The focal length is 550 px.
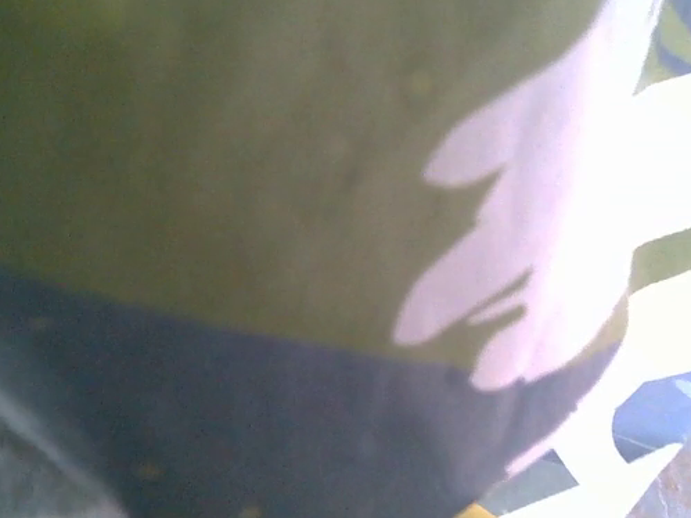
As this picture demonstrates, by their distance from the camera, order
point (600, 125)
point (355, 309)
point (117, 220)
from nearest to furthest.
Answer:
point (117, 220) < point (355, 309) < point (600, 125)

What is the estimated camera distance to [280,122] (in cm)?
8.6

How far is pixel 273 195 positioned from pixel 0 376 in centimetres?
4.8

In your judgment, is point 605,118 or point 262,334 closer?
point 262,334

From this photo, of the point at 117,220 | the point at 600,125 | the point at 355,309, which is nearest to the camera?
the point at 117,220

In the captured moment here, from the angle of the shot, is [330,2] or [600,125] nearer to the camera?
[330,2]

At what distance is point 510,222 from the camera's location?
0.413 feet

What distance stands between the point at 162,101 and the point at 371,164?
0.038 metres

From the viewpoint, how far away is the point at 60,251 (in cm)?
7.4

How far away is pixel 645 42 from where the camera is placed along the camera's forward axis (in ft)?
0.487

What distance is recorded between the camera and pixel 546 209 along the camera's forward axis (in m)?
0.133

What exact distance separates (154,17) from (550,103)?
0.293 ft

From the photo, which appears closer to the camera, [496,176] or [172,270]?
[172,270]

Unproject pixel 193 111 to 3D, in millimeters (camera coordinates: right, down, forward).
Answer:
(-22, -21, 79)

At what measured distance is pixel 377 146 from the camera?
0.099m

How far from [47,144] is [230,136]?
0.083ft

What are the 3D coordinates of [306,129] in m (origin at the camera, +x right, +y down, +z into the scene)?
(-0.006, -0.021, 0.089)

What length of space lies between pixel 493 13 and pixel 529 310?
6.8 centimetres

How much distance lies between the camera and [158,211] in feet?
0.261

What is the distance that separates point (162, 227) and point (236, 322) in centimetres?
1.9

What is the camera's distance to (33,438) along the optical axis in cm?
7.7

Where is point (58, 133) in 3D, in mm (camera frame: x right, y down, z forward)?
(-38, -17, 71)

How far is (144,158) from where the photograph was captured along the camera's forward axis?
7.7cm
